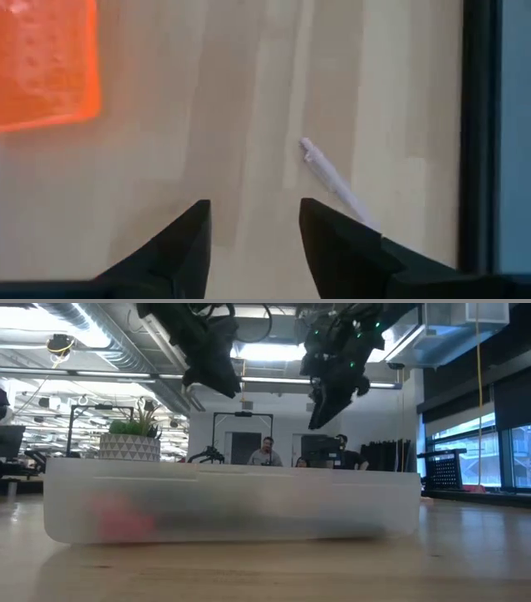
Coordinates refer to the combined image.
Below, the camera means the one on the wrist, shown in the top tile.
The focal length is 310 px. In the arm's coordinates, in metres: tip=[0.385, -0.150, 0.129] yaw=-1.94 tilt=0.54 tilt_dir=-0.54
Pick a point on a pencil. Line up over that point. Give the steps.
Pencil: pixel (334, 181)
Going straight down, the gripper lands at: (222, 219)
Gap right in the image ≈ 0.092 m
Gap up in the image ≈ 0.033 m
Image right, in the arm's axes = (cos(yaw), sin(yaw)) = (cos(-1.94), sin(-1.94)) = (-0.361, -0.933)
Image up, in the arm's axes = (-sin(yaw), cos(yaw)) = (0.933, -0.361)
Move = gap right * image right + gap up * image up = 0.092 * (-0.361, -0.933) + 0.033 * (0.933, -0.361) = (-0.002, -0.098) m
New position = tip + move = (0.385, -0.150) + (-0.002, -0.098) = (0.383, -0.248) m
Distance to move = sqrt((-0.002)^2 + (-0.098)^2) = 0.098 m
Lined up to begin with (within 0.02 m)? 0.098 >= 0.02, so no
